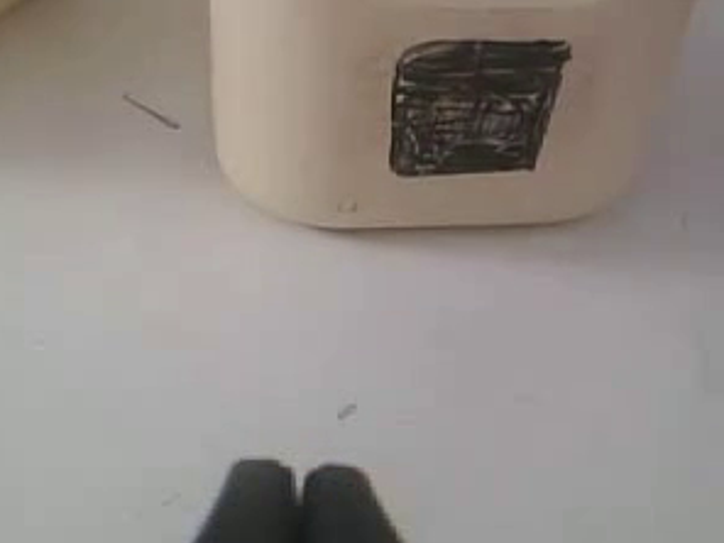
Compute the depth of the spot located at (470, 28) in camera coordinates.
37.5 cm
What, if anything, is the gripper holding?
Nothing
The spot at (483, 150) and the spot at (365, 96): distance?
4.9 cm
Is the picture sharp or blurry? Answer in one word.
Blurry
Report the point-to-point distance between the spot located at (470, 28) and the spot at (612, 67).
5.0 cm
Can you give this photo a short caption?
Cream object with a scribbled black patch
